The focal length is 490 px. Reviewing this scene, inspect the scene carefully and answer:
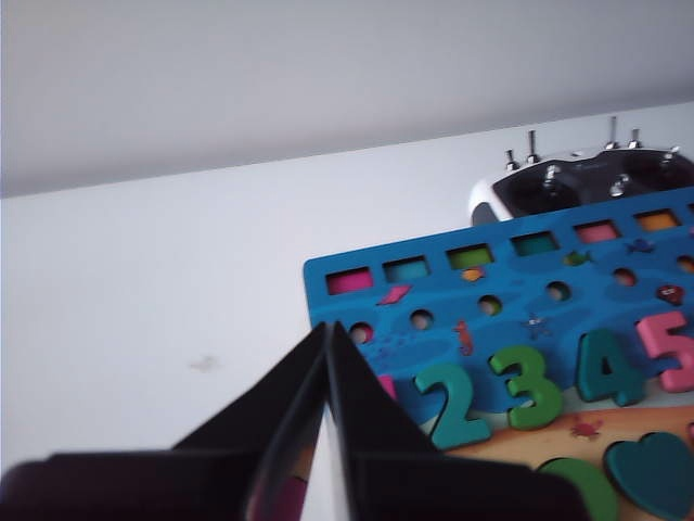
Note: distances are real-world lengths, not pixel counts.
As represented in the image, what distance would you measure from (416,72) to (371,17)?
7.6cm

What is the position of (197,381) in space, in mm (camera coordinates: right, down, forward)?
(-103, 78, 320)

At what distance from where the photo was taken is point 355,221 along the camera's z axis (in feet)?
1.479

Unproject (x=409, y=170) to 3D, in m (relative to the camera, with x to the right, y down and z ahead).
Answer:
(0.056, -0.097, 0.523)

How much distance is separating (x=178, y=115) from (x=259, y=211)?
16.5 cm

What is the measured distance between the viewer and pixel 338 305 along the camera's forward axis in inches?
11.23

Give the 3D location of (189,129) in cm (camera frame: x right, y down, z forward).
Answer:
(-18.9, -14.9, 55.8)

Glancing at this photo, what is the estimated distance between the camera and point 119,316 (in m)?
0.374

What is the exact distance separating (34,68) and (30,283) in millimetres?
227

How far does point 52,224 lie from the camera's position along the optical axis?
1.624 ft

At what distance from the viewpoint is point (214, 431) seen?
70 mm

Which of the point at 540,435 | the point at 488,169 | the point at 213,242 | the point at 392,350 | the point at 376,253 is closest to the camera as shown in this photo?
the point at 540,435

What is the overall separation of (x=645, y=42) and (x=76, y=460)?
688 millimetres

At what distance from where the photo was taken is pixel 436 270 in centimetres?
29.8

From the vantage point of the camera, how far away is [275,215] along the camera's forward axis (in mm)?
472

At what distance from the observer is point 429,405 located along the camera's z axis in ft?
0.815

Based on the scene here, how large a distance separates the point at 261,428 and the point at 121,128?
558 millimetres

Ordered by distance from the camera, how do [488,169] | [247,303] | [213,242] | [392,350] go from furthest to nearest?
1. [488,169]
2. [213,242]
3. [247,303]
4. [392,350]

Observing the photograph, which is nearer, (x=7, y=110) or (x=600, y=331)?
(x=600, y=331)

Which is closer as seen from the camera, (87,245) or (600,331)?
(600,331)

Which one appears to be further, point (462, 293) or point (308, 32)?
point (308, 32)

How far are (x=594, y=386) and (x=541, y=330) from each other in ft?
0.128

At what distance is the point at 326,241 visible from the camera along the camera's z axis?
1.403 feet
